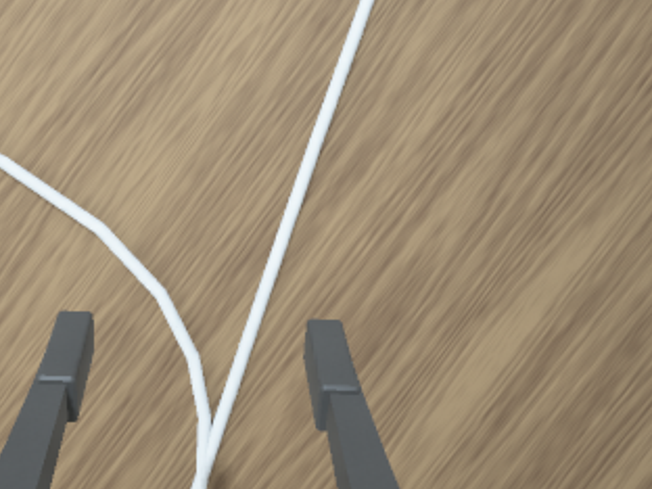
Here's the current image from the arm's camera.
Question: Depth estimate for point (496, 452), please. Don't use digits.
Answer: Thirty-one centimetres

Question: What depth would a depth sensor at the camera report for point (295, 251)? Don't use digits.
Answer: Twenty-nine centimetres

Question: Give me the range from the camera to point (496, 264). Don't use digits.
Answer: Thirty centimetres

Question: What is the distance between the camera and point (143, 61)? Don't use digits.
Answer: Twenty-seven centimetres

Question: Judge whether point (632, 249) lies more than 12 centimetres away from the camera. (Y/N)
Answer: Y

